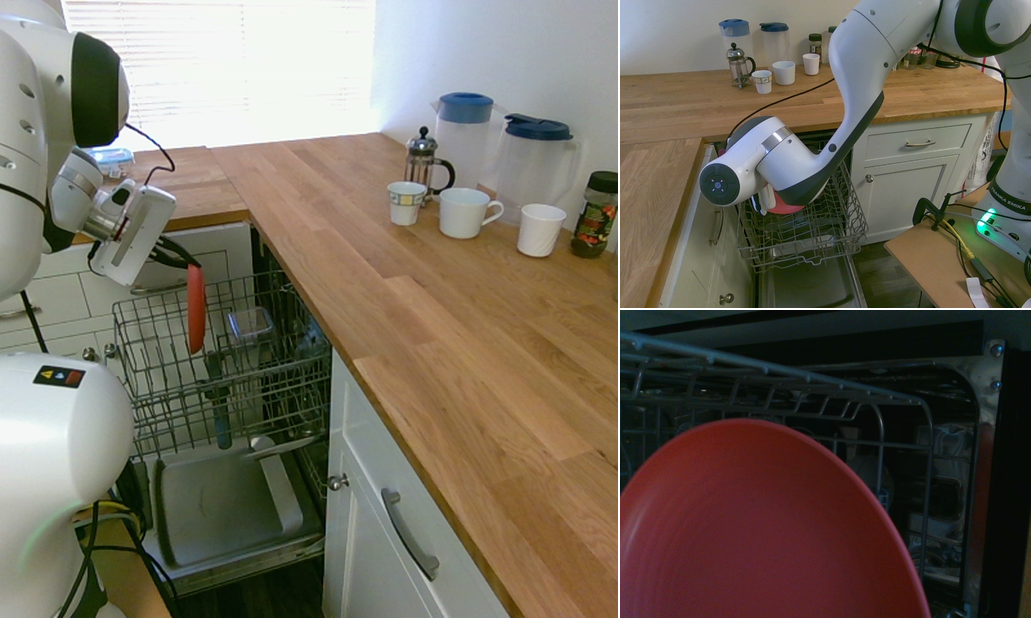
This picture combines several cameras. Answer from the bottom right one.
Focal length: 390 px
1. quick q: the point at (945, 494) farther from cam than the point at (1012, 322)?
yes
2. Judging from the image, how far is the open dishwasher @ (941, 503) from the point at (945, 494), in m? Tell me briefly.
Close to 0.010 meters.
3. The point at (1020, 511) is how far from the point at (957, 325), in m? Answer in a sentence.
I'd say 0.150 meters.
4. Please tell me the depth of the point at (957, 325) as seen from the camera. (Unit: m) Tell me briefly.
About 0.306 meters.
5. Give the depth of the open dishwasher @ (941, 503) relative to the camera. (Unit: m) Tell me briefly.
Estimated at 0.367 meters.
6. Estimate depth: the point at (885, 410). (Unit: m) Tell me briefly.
About 0.411 meters.
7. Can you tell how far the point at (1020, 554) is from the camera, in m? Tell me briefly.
About 0.292 meters.
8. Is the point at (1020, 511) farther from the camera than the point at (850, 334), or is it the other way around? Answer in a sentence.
My answer is the point at (850, 334).
